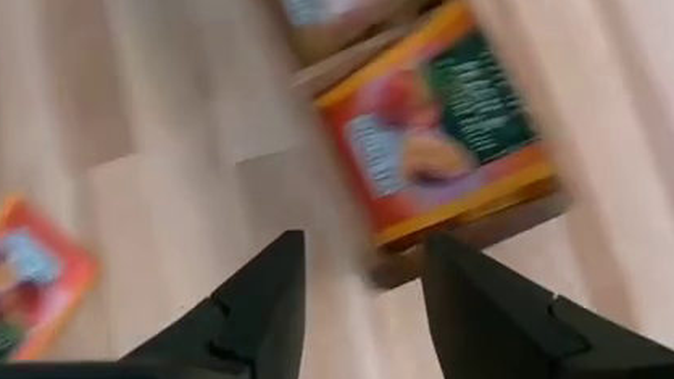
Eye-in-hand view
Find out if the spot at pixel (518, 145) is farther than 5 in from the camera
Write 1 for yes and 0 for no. 1
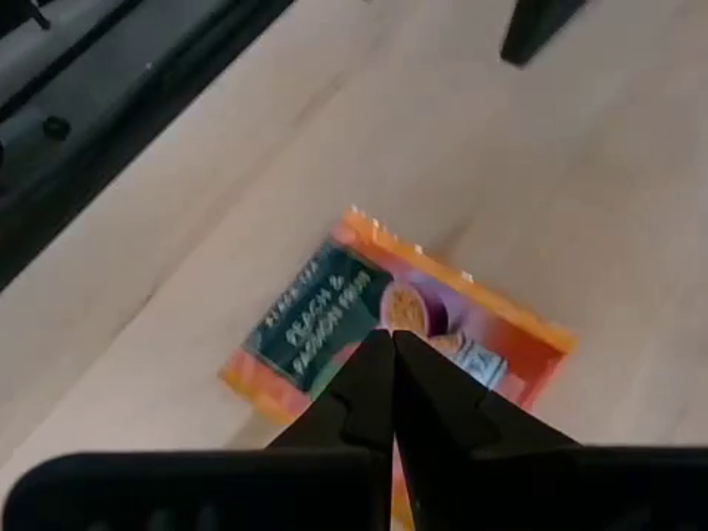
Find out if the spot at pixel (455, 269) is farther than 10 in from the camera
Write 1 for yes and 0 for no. 0
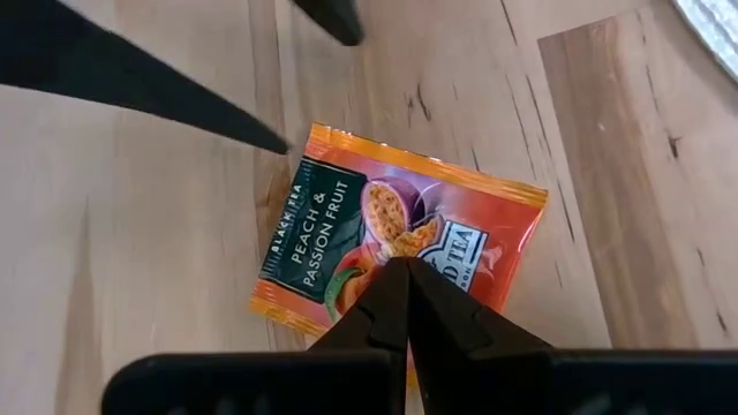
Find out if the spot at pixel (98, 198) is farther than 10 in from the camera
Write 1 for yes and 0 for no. 0
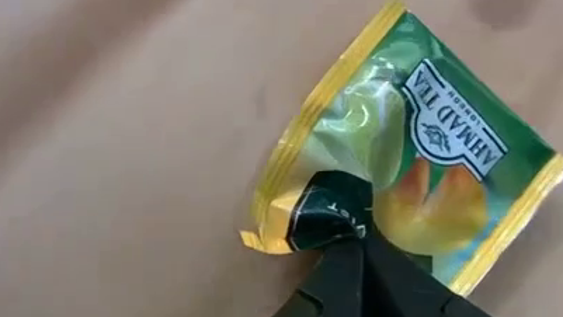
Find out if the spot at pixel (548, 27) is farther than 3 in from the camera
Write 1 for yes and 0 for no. 1
